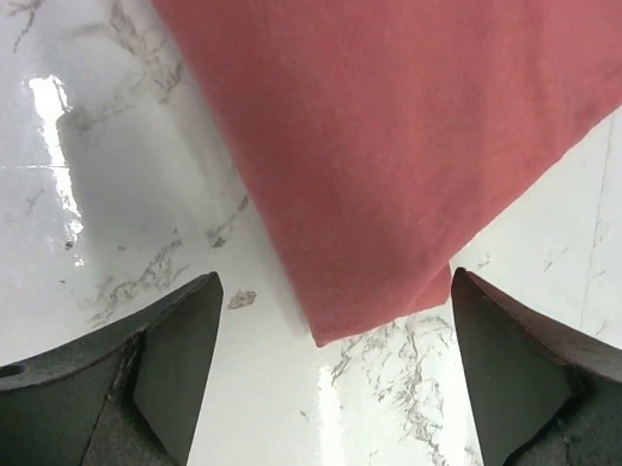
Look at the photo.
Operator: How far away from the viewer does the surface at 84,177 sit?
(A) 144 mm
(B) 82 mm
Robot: A
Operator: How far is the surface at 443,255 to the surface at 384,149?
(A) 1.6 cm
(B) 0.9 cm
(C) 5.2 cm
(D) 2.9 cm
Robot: C
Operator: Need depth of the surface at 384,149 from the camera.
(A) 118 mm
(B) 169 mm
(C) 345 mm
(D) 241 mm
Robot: B
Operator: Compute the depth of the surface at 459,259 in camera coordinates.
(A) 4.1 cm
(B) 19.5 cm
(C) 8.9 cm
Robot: B
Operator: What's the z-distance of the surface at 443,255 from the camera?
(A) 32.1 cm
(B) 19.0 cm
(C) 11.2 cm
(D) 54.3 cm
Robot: B
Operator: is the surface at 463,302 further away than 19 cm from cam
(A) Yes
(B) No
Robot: B
